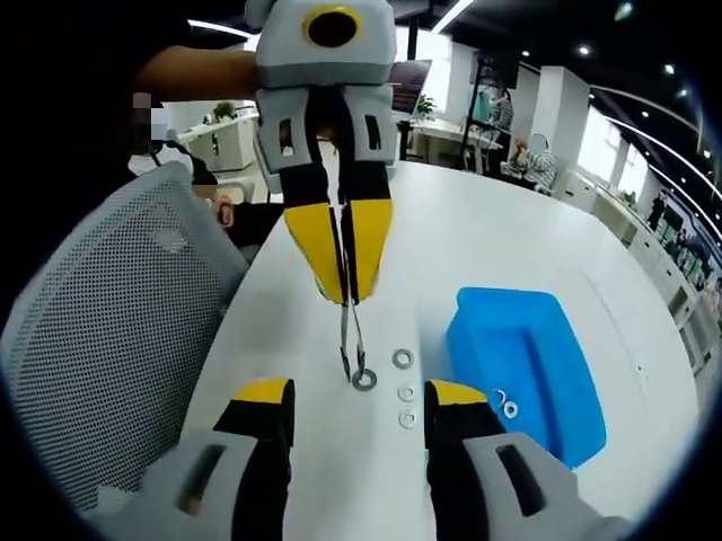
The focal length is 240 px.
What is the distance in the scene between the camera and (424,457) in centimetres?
13.1

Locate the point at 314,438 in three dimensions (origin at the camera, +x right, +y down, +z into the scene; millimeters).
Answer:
(-35, 117, 138)

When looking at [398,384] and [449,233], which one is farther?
[449,233]

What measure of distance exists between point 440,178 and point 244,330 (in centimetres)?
57.0

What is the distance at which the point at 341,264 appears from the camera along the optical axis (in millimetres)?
107

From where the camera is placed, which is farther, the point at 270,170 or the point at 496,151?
the point at 496,151

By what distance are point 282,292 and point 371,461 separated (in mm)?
182

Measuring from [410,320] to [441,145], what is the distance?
9.089ft

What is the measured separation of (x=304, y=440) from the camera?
136 millimetres

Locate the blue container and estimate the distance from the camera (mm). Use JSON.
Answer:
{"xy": [530, 338], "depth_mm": 204}

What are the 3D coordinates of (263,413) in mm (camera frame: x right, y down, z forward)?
(-37, 52, 73)

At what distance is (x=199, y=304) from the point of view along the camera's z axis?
0.203m

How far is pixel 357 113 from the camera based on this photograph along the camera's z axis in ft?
0.356

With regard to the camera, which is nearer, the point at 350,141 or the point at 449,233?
the point at 350,141

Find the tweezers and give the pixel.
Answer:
(351,334)

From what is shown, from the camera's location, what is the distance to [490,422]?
0.064 m

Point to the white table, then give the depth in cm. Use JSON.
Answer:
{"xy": [473, 225], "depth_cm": 38.5}

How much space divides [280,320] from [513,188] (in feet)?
2.512

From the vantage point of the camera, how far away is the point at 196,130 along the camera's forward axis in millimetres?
2077

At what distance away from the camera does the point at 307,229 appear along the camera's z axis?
104 mm
